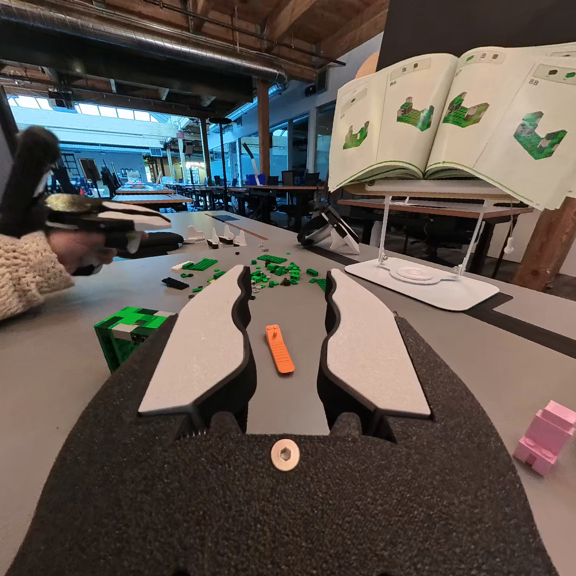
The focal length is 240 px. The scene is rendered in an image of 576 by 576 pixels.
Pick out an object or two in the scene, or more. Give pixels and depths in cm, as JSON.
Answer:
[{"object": "open instruction book", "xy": [452, 124], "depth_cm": 32.5}, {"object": "orange brick separator", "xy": [279, 349], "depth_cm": 25.2}, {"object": "green block build", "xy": [130, 330], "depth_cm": 17.8}, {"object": "white stand", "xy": [421, 280], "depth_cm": 42.7}]

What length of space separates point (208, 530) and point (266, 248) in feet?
1.998

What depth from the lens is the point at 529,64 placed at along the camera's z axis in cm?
30.8

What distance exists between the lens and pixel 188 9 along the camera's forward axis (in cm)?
371.8

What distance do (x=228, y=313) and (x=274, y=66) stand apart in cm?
590.4

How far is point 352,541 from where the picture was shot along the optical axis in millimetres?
39

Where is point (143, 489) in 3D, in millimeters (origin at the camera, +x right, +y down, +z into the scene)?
(-27, 37, 44)

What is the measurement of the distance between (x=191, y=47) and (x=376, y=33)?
291.7 centimetres

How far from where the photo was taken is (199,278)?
1.463ft

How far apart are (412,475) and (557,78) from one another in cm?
49.5

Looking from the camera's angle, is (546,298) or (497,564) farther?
(546,298)

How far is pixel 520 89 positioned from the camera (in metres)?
0.307

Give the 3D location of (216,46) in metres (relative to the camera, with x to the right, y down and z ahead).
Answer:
(-1.146, -3.848, 3.853)

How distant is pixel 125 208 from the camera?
0.366 m

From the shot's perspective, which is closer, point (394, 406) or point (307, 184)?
point (394, 406)

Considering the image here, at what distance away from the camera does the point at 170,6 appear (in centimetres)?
304.9

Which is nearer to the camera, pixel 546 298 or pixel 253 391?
pixel 253 391

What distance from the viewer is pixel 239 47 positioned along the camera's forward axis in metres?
4.062
